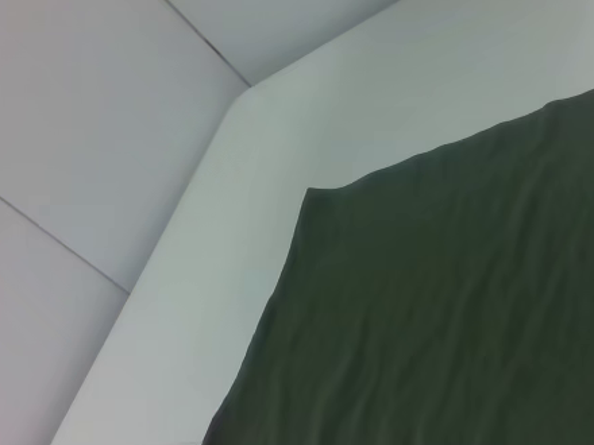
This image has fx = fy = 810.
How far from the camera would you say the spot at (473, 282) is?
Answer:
about 0.555 m
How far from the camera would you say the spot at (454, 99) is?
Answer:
about 0.744 m
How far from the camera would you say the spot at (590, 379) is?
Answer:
about 0.434 m
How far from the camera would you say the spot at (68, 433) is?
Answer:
about 0.868 m
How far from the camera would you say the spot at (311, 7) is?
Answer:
about 1.049 m
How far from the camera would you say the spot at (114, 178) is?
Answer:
about 1.032 m
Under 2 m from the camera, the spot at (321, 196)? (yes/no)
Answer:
yes
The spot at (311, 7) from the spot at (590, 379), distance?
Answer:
about 0.725 m
